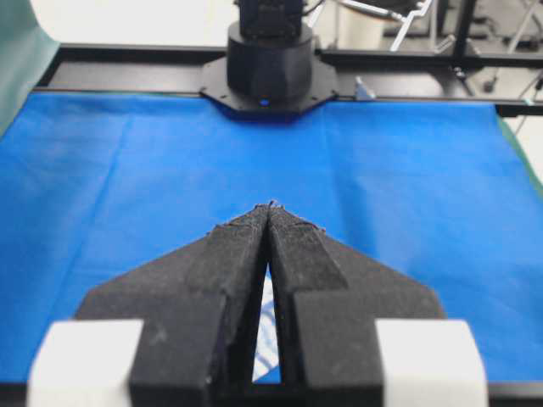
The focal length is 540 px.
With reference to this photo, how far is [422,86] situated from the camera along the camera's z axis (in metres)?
0.83

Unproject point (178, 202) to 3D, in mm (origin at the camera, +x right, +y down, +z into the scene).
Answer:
(-95, 3, 611)

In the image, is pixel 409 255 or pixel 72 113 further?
pixel 72 113

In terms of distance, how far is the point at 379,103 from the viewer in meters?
0.77

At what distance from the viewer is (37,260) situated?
111mm

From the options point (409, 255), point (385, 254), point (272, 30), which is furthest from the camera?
point (272, 30)

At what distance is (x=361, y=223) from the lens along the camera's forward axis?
1.912 ft

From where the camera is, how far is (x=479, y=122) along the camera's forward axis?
74.3 cm

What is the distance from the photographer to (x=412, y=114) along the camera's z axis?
754 mm

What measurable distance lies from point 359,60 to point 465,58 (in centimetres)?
17.5

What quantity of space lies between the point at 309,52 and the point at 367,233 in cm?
31.1

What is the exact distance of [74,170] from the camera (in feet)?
2.15

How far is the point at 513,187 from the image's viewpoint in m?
0.64

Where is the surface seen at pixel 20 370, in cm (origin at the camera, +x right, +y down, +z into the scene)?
(-4.0, 2.8, 8.9)

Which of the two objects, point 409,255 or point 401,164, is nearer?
point 409,255

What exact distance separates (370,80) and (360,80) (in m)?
0.08

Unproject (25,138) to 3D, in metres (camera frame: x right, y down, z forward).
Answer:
(-0.309, -0.080, 0.704)

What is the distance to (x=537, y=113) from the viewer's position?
77.4 cm

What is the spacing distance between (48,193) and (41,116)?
170 millimetres

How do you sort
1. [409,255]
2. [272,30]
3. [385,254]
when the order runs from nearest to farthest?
[409,255], [385,254], [272,30]

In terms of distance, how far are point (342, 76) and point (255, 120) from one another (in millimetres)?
194

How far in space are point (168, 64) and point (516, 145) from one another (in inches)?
21.21
